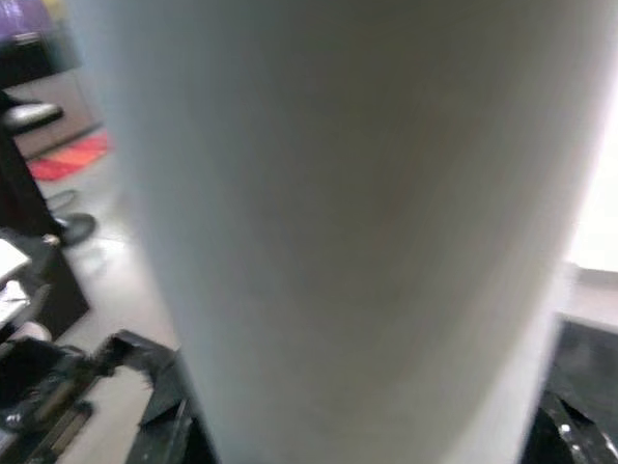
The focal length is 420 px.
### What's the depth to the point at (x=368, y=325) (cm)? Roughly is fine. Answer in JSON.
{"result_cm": 5}

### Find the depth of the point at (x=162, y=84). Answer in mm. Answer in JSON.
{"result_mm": 42}

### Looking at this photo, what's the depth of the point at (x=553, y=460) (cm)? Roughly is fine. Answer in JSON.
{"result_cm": 6}

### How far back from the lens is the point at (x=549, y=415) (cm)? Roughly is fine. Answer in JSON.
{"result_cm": 6}

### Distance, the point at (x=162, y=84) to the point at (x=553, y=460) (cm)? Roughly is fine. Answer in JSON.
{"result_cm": 7}

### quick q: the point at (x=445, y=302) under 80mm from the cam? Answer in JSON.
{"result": true}

